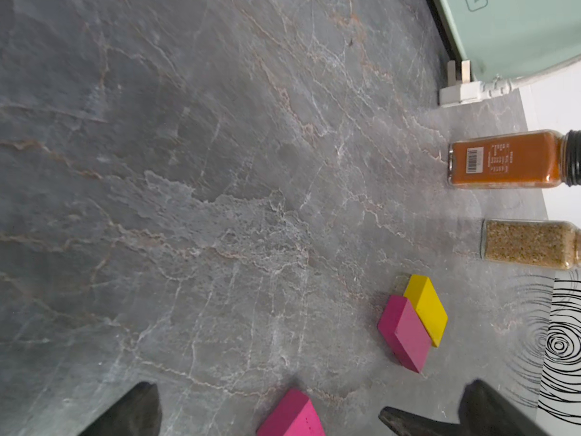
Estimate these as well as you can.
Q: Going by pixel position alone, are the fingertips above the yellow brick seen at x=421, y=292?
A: No.
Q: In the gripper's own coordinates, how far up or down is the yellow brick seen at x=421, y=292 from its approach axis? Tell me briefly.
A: Go 0.081 m down.
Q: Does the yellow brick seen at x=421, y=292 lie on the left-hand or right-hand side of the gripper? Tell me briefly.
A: Right for the yellow brick seen at x=421, y=292.
